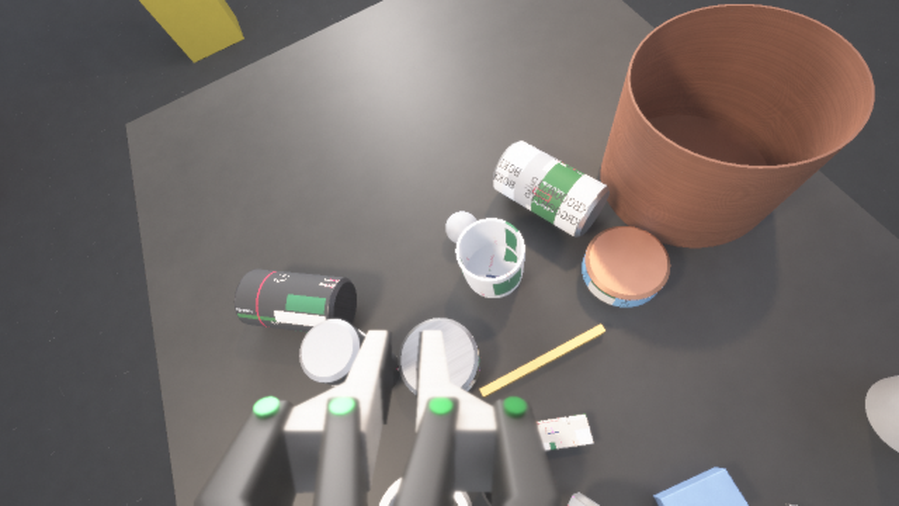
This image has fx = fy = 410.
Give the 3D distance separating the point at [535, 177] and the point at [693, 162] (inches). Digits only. 6
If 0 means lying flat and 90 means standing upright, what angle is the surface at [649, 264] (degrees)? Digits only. 0
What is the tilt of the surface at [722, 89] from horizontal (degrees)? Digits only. 90
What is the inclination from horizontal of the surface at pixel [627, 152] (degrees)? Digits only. 90
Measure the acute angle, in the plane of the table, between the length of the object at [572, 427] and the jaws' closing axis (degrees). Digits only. 8
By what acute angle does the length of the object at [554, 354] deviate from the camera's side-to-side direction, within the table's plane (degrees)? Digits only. 26
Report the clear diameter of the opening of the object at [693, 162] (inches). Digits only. 7
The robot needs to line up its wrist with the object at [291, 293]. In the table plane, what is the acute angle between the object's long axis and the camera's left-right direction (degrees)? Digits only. 9
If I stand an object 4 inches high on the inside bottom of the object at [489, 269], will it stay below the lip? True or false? false
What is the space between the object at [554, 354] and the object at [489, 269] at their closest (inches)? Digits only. 3
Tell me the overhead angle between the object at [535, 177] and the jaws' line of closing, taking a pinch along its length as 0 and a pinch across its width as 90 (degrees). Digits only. 40
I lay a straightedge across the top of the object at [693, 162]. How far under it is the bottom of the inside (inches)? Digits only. 6
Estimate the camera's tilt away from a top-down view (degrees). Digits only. 26
